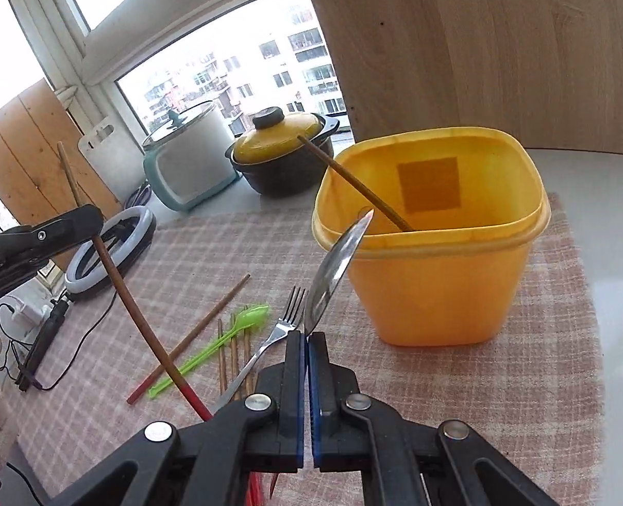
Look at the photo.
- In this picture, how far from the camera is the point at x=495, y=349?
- It's 20.7 centimetres away.
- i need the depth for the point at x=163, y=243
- Its depth is about 49.2 centimetres.
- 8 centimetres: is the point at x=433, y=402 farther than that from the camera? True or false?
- True.
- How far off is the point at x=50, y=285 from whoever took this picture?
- 52.9 centimetres or so.
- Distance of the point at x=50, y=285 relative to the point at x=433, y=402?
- Around 75.0 centimetres, point to point.
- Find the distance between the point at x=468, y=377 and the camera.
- I'd estimate 20.1 centimetres.
